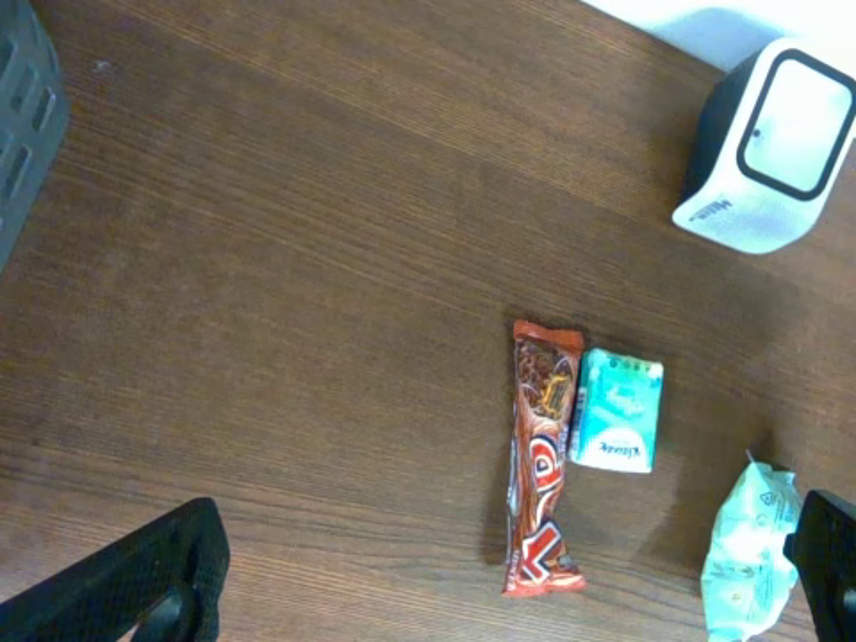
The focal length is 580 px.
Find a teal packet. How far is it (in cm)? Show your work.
Pixel: (623, 380)
Edges: (608, 469), (624, 356)
Size in pixels = √((624 - 608)² + (469 - 356)²) = 114 px
True size ≈ 7.4 cm
Depth = focal length × true size / size in pixels = 580 × 7.4 / 114 = 37.6 cm
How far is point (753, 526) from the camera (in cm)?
39.7
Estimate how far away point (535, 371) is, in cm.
37.9
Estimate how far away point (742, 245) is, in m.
0.447
